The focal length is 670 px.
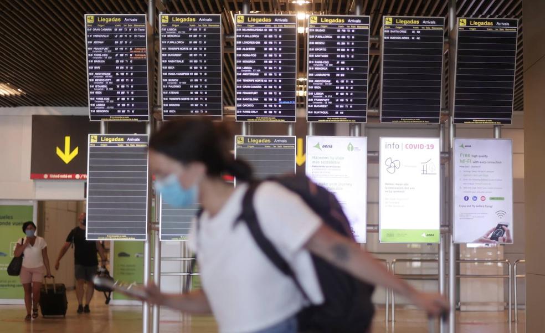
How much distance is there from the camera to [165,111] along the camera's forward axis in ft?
19.9

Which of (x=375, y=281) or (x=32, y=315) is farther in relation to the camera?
(x=32, y=315)

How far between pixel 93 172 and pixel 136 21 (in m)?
1.42

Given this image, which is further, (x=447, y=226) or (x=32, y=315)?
(x=32, y=315)

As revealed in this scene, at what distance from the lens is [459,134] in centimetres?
1371

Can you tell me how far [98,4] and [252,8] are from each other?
1.72 m

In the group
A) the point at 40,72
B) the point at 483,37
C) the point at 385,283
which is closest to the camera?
the point at 385,283

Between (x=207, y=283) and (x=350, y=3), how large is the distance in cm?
586

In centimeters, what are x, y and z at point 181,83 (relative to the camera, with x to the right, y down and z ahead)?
(-82, -75, 609)

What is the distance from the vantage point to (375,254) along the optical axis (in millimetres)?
13305

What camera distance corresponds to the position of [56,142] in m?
13.0

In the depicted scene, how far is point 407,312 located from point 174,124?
10.9 m

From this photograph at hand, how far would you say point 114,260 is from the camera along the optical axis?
13664 millimetres

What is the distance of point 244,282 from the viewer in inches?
72.4

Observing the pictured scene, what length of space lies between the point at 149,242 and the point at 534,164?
11.1 feet

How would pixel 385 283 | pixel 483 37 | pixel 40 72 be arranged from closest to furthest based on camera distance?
pixel 385 283, pixel 483 37, pixel 40 72

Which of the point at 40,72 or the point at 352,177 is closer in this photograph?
the point at 352,177

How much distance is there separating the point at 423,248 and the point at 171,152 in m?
11.7

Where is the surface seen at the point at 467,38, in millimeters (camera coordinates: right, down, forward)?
(1717, -1125, 5879)

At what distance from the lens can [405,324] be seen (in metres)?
10.0

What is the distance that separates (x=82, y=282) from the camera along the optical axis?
11.5m

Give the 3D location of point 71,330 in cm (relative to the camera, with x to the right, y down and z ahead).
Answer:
(-277, 226, 920)

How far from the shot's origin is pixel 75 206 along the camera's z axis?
18266 mm
